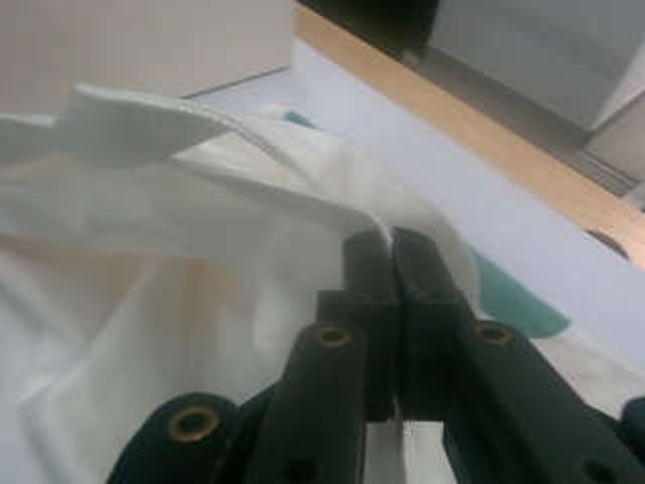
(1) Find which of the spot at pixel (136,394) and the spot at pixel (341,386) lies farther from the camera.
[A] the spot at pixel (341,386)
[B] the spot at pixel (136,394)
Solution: [B]
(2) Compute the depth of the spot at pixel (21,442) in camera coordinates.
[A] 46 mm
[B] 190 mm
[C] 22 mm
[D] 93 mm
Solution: [B]
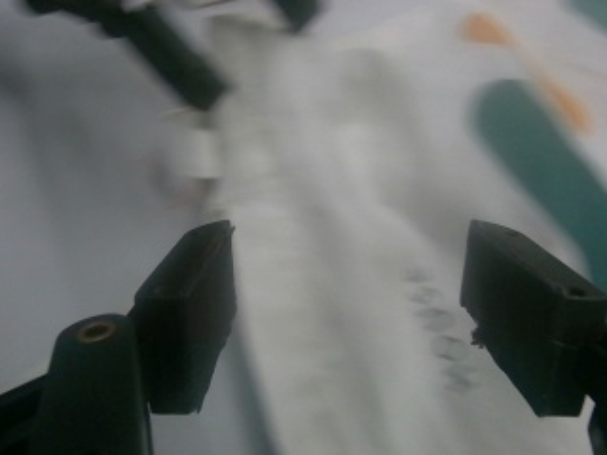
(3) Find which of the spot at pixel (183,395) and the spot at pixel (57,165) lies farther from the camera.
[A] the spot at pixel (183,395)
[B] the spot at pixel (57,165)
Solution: [B]
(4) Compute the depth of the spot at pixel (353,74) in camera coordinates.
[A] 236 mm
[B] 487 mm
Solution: [A]
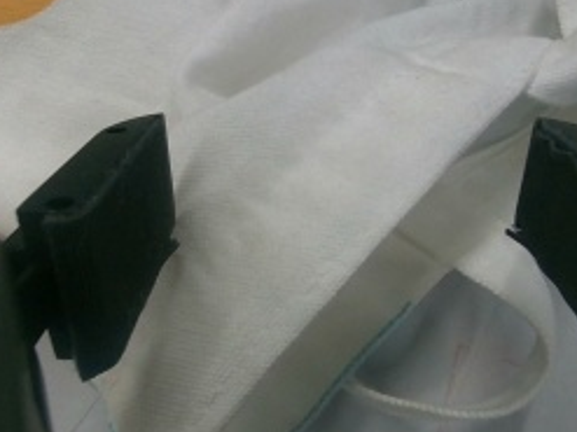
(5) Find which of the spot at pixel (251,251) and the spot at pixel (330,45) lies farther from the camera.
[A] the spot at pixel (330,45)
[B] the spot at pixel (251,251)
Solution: [A]
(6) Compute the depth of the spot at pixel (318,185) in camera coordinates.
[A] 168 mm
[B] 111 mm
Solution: [B]
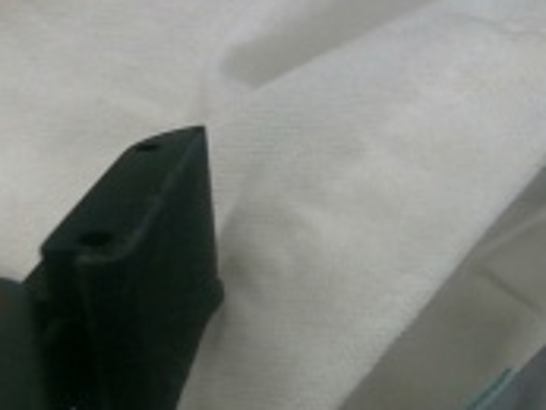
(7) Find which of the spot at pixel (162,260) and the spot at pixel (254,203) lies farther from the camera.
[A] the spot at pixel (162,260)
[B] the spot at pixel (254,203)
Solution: [B]
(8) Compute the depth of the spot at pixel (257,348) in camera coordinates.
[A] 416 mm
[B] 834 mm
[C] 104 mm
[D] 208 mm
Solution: [C]
